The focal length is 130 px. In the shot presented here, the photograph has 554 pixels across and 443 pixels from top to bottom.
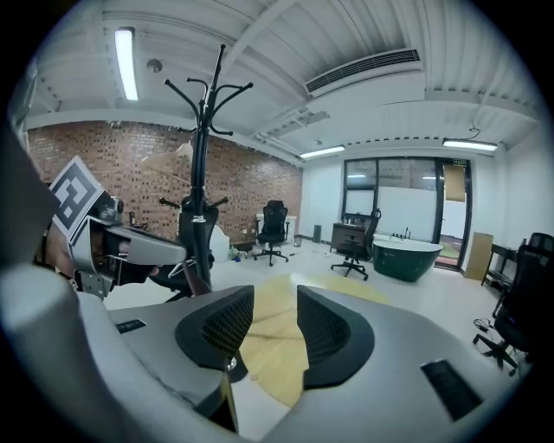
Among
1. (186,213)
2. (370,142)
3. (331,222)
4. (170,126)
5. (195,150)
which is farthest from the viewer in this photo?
(331,222)

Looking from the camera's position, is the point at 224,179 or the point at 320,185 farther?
the point at 320,185

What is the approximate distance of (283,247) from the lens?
5.028 m

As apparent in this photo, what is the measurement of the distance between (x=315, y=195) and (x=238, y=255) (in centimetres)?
449.3

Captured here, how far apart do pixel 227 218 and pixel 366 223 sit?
5.285 meters

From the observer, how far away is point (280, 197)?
5691 millimetres

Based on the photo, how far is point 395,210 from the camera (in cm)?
395.3

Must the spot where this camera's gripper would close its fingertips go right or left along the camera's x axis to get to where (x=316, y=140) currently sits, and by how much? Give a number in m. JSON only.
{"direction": "right", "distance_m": 1.473}

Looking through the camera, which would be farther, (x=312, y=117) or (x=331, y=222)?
(x=331, y=222)

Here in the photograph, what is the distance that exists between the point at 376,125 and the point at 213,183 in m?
5.220

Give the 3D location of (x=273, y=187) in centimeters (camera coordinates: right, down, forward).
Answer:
(4.1, -118.4, 531.4)

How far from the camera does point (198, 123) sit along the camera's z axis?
551 mm

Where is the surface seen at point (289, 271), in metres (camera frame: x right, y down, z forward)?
(0.440, 1.386, 3.197)

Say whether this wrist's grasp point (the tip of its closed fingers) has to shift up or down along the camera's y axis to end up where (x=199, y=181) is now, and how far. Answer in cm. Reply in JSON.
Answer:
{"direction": "up", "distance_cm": 22.7}

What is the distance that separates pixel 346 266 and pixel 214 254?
3462 millimetres

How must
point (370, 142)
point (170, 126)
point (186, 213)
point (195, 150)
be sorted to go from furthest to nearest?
point (370, 142) → point (170, 126) → point (186, 213) → point (195, 150)

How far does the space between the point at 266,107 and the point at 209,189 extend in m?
2.751

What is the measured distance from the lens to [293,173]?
20.057 ft

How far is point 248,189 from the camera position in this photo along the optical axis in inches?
177.68

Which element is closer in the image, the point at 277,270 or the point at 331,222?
the point at 277,270

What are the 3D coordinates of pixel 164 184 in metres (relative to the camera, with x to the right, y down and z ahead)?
(-2.677, -0.794, 2.751)

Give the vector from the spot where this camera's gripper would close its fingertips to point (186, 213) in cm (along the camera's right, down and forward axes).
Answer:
(-123.8, -9.9, 163.9)

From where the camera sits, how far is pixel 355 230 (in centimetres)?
382.0

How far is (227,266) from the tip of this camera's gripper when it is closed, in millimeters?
3479

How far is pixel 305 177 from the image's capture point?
6551 mm

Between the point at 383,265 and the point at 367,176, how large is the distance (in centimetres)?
366.2

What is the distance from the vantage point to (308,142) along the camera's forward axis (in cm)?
476.2
